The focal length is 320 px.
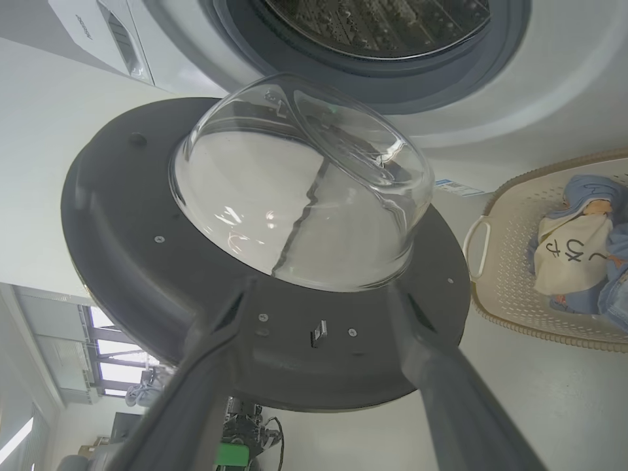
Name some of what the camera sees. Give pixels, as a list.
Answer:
- glass bowl window (297,190)
- cream cloth (573,252)

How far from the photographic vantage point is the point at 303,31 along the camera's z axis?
43.3cm

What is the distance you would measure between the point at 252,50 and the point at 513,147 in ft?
1.261

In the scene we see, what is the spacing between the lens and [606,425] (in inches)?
16.28

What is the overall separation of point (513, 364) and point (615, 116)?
450mm

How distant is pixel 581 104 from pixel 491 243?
0.228 meters

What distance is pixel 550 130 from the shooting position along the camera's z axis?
40.8 centimetres

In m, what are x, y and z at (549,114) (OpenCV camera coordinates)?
(0.277, -0.143, 0.382)

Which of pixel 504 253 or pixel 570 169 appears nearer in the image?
pixel 570 169

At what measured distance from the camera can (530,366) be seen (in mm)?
554

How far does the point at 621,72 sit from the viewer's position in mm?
294

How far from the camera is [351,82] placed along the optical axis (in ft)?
1.513

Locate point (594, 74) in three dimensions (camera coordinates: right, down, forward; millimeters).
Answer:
(268, -155, 307)

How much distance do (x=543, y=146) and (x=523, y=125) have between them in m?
0.062

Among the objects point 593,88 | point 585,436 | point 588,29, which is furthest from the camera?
point 585,436

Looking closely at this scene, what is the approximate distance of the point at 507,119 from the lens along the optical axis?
0.419 m

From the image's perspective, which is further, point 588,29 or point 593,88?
point 593,88

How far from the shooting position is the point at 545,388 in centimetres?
51.5
